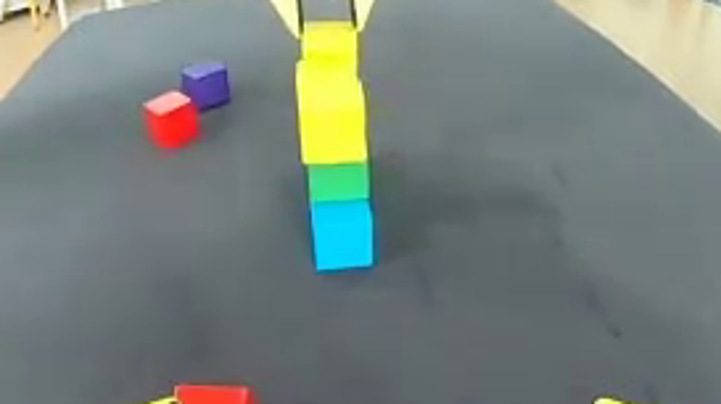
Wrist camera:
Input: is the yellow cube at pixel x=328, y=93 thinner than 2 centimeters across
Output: no
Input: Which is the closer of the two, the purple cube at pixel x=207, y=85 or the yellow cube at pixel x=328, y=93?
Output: yellow cube
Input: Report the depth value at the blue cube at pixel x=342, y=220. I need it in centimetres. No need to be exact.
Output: 28
